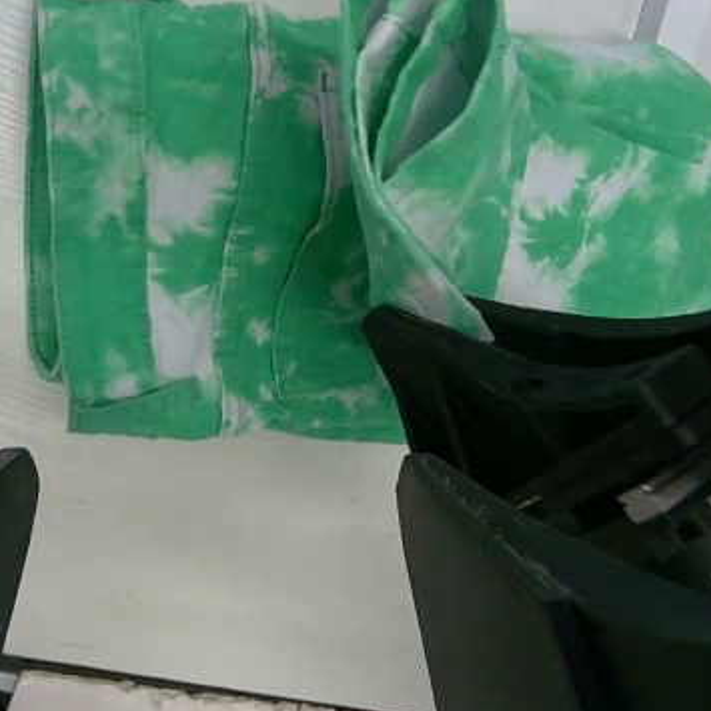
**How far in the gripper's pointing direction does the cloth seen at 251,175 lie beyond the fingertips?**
0.199m more.

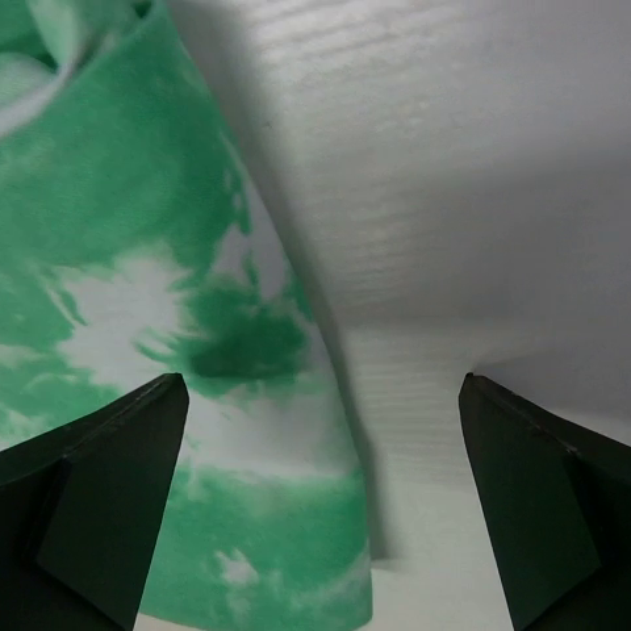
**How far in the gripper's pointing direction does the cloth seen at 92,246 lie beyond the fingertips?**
0.013m more.

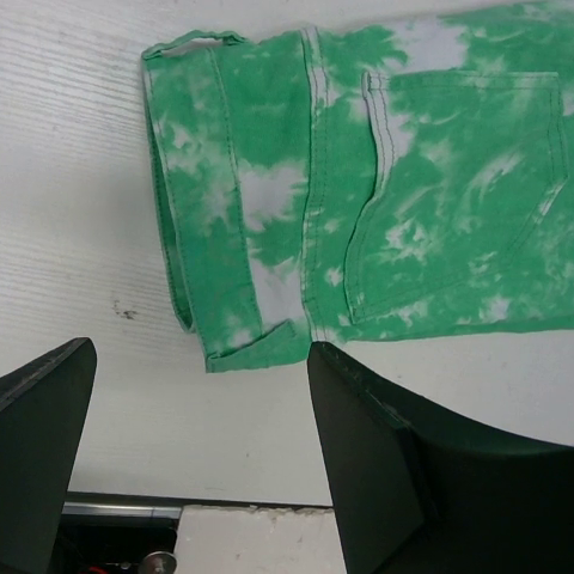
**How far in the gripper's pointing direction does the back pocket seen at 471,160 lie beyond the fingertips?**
0.161m more.

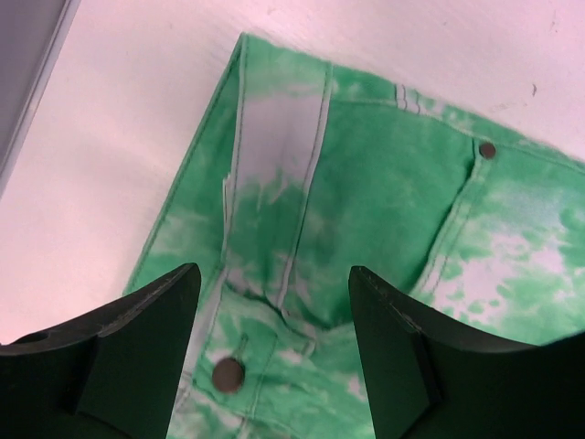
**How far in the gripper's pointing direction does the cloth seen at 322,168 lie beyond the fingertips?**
0.045m more.

